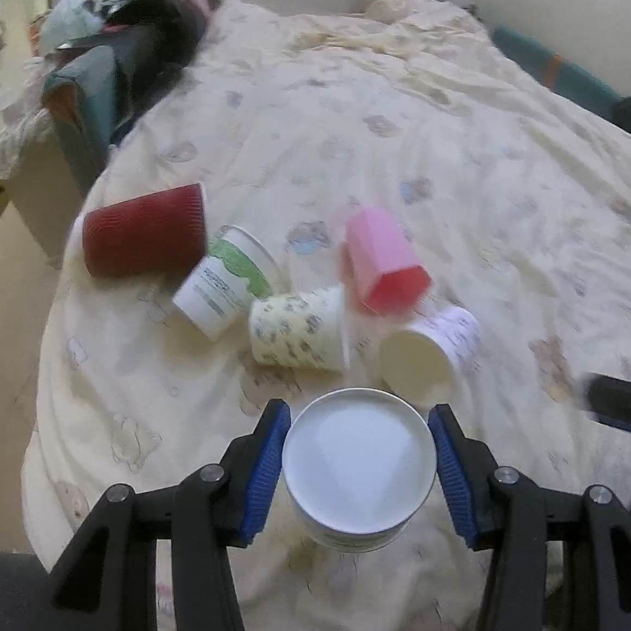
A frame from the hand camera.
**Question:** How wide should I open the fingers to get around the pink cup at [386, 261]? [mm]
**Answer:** approx. 65 millimetres

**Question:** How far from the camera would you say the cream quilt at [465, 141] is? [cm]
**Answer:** approx. 49.0 centimetres

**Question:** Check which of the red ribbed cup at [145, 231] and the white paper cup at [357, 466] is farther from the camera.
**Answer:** the red ribbed cup

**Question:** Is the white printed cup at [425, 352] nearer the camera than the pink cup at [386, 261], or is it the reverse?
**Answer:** the white printed cup

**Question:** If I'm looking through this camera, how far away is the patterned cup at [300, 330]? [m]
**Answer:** approx. 0.235 metres

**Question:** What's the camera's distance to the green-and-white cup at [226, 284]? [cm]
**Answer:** approx. 24.8 centimetres

